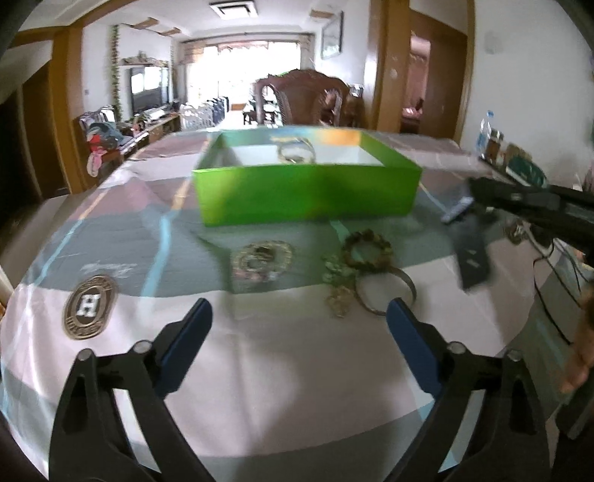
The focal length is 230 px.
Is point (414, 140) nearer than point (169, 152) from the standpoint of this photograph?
No

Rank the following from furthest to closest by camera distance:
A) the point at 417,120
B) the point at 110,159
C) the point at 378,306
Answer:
the point at 417,120, the point at 110,159, the point at 378,306

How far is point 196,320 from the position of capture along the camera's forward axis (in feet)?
0.29

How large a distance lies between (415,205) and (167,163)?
0.51 meters

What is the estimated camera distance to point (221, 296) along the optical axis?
0.19 m

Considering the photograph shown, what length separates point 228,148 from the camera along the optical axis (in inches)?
15.25

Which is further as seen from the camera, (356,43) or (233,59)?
(233,59)

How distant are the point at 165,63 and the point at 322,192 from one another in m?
5.79

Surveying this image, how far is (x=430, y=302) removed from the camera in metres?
0.19

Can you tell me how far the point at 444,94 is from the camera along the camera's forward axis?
2213 mm

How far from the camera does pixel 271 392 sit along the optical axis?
128 millimetres

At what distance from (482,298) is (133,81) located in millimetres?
4777

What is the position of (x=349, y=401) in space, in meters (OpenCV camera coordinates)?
(0.034, 0.107, 0.123)

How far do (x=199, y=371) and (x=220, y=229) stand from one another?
6.41 inches

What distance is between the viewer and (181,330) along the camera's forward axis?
77 millimetres

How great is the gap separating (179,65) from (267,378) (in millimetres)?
6471

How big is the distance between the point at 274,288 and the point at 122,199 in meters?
0.32

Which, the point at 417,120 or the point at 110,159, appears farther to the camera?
the point at 417,120

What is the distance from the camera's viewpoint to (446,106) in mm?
2256

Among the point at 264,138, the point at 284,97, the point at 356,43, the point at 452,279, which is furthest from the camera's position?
the point at 356,43

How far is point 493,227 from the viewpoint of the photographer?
30.0 centimetres

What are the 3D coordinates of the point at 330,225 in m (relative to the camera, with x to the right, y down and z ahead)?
(0.040, -0.018, 0.273)

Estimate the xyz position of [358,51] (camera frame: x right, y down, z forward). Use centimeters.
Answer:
(80.7, -247.7, 220.1)
